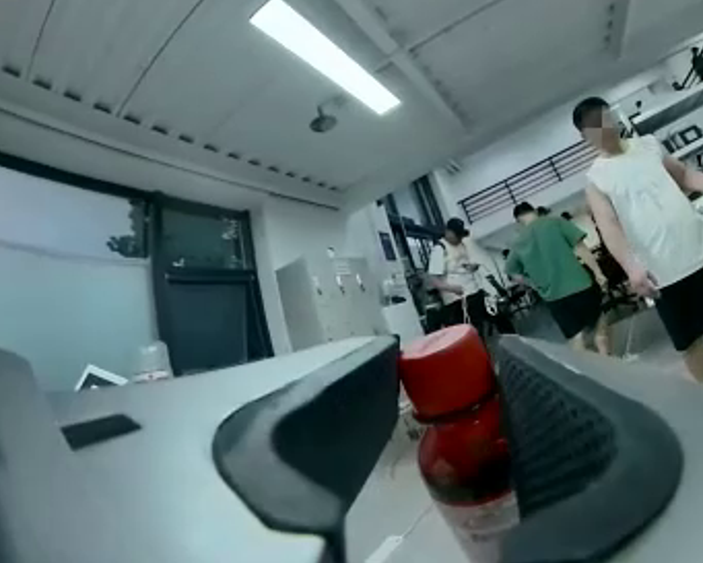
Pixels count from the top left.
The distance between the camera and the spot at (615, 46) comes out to 6 ft.
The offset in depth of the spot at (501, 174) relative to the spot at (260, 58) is 10 ft.
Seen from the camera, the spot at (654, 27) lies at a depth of 5 ft.
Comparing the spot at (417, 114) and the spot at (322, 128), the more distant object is the spot at (417, 114).
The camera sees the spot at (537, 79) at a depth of 8 ft.
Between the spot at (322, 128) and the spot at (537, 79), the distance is 8 ft.
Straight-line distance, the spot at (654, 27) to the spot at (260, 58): 13 ft.
